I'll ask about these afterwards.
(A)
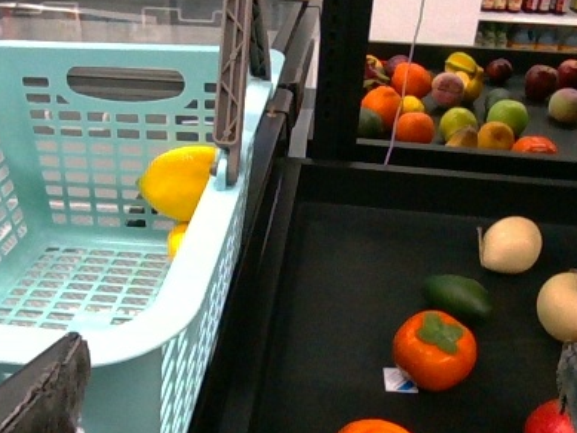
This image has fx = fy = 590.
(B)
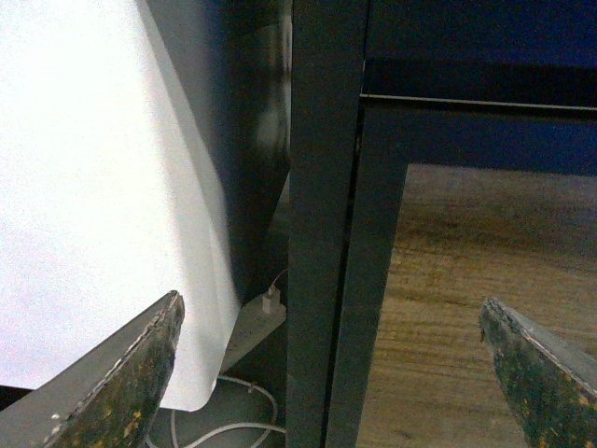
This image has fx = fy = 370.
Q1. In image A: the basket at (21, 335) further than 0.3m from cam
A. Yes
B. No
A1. B. No

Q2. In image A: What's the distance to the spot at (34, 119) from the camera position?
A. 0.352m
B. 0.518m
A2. B. 0.518m

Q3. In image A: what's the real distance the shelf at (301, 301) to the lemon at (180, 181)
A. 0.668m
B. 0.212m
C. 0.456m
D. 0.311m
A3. D. 0.311m

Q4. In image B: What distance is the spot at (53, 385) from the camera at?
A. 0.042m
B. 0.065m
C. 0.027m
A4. B. 0.065m

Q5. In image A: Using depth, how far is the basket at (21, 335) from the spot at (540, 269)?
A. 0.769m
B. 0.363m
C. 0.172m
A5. A. 0.769m

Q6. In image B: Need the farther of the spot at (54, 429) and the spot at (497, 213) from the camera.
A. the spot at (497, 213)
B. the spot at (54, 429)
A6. A. the spot at (497, 213)

